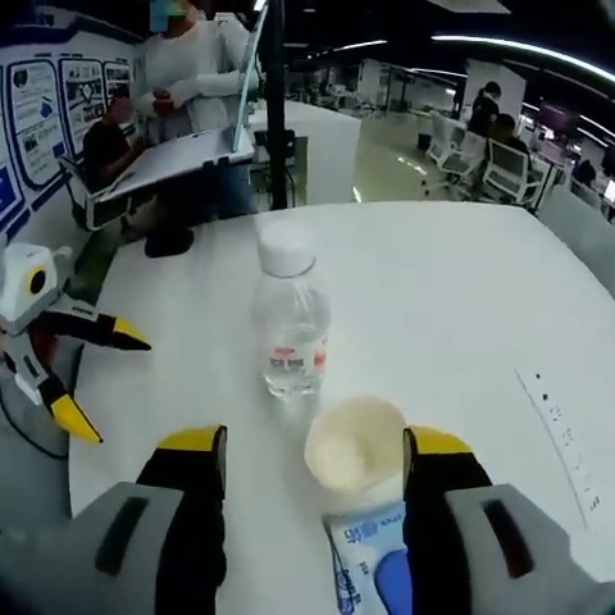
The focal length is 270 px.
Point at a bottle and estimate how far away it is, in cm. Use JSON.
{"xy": [292, 310], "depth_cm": 16.3}
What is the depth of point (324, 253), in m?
0.42
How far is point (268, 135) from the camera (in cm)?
46.1
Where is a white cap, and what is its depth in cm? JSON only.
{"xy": [283, 246], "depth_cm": 13.8}
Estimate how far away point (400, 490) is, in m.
0.20
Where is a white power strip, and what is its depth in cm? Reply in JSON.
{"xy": [537, 387], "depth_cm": 25.9}
